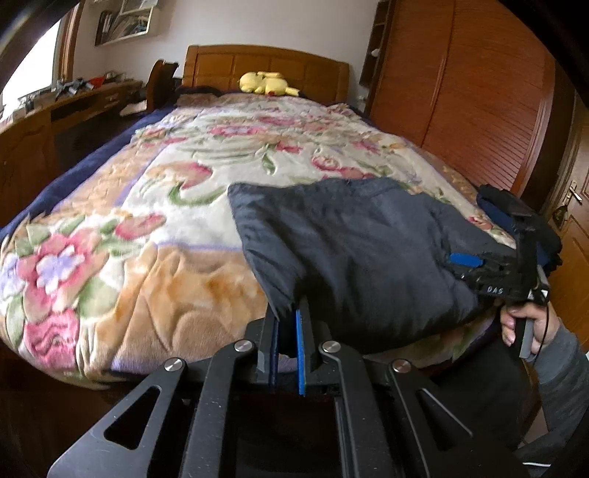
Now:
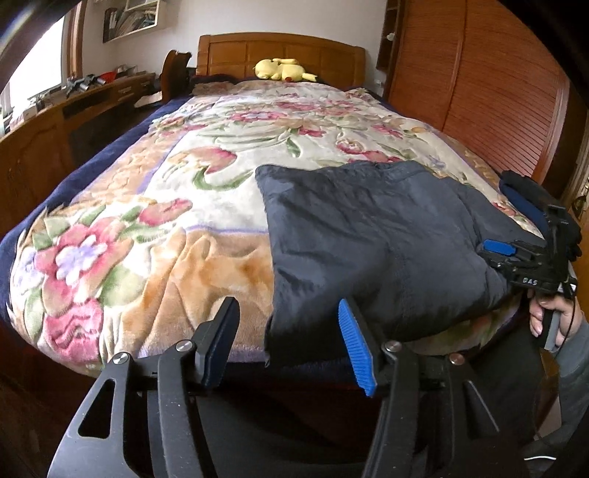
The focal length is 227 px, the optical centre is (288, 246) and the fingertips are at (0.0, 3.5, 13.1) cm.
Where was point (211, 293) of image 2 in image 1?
[177, 308]
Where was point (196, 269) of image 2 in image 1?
[164, 285]
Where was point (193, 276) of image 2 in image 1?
[161, 291]
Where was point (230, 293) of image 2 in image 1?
[194, 309]
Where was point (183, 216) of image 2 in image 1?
[156, 231]
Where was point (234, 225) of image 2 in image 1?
[204, 241]
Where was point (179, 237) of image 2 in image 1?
[151, 252]
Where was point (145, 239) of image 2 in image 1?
[119, 253]
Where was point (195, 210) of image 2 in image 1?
[168, 226]
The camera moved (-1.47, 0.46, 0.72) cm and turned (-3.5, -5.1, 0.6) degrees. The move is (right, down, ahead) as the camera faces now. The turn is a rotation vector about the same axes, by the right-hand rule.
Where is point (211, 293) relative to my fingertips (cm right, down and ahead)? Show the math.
Same point in image 1: (177, 308)
Lens distortion: too large to triangulate
Depth by eye ≈ 17.1 cm
Right of the camera ≈ -6.1 cm
Down from the camera ≈ 3.7 cm
Offset = (right, down, depth) - fingertips = (-6.1, 3.7, 17.1) - (0.0, 3.5, 13.1) = (-6.1, 0.2, 4.0) cm
Between the fingers? no
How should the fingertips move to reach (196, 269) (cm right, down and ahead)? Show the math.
Same point in image 1: (164, 285)
Lens distortion: too large to triangulate
Depth by eye ≈ 18.5 cm
Right of the camera ≈ -8.0 cm
Down from the camera ≈ 2.0 cm
Offset = (right, down, depth) - fingertips = (-8.0, 2.0, 18.5) - (0.0, 3.5, 13.1) = (-8.0, -1.5, 5.4) cm
Between the fingers? no
